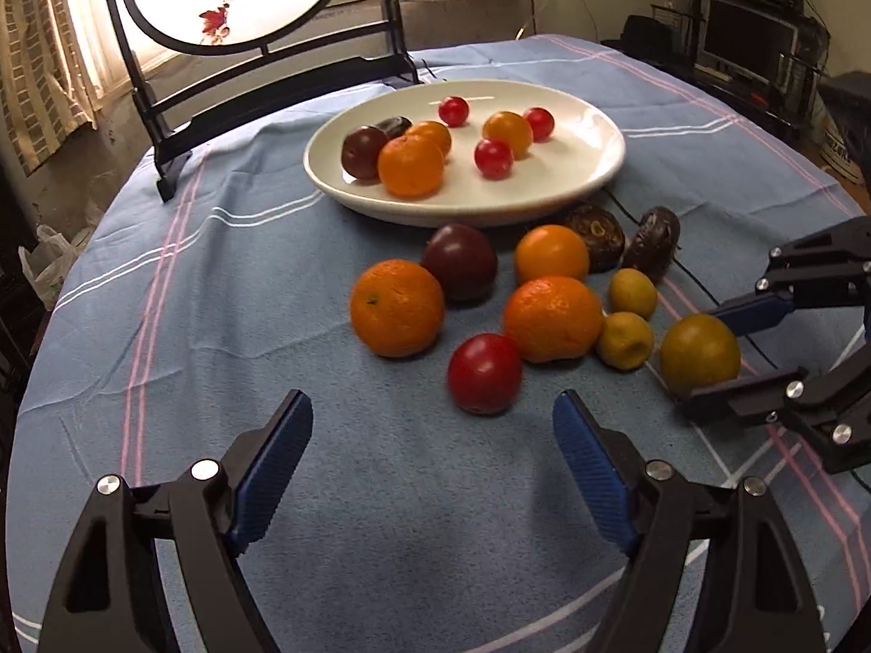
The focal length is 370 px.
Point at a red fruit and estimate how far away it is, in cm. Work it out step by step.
Position in the image: (485, 374)
Endpoints: (484, 333), (484, 415)
Size in the image = 415 - 333 = 82 px
Real size ≈ 3.3 cm
Distance from the camera = focal length * real size / size in the image = 370 * 3.3 / 82 = 14.9 cm
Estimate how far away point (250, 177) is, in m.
0.323
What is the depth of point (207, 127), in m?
0.380
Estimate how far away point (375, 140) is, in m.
0.251
